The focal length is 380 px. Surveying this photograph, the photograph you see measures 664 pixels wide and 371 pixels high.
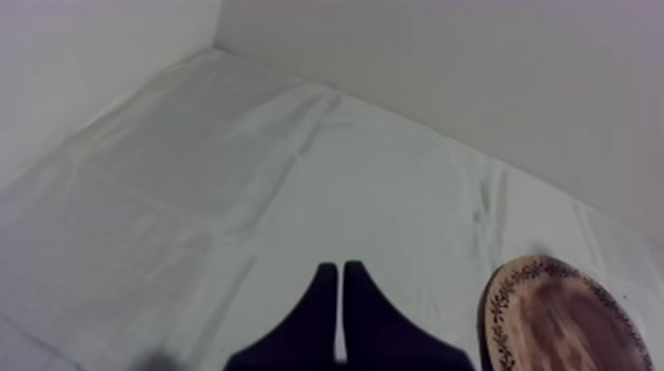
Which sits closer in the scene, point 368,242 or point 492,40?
point 368,242

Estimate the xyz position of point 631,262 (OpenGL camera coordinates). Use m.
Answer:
(0.505, -0.125, -0.488)

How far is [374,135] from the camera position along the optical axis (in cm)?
55.0

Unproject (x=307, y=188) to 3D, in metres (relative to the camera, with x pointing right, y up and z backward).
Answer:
(-0.027, 0.000, -0.426)

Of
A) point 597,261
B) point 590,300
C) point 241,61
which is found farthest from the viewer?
point 241,61

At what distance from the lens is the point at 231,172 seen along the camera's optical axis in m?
0.42

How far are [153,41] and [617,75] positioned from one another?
0.72 meters

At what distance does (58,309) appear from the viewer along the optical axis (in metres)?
0.24

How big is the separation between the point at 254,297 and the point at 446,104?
0.44 metres

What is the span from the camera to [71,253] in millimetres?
287

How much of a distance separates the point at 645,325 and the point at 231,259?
21.45 inches

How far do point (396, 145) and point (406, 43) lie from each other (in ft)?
0.55

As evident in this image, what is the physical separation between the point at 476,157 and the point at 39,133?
0.63 meters

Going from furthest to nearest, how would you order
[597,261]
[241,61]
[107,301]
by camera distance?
[241,61], [597,261], [107,301]

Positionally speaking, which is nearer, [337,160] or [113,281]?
[113,281]

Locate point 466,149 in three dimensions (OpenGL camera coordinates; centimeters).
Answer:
(22.2, 6.4, -60.0)

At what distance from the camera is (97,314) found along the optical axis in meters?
0.25

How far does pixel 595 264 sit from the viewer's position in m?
0.46

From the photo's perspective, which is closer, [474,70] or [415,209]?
[415,209]

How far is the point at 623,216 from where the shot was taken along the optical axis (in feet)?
1.89

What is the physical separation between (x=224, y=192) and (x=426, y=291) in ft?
0.75

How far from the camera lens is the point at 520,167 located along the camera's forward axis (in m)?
0.60

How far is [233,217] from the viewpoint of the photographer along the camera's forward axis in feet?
1.21
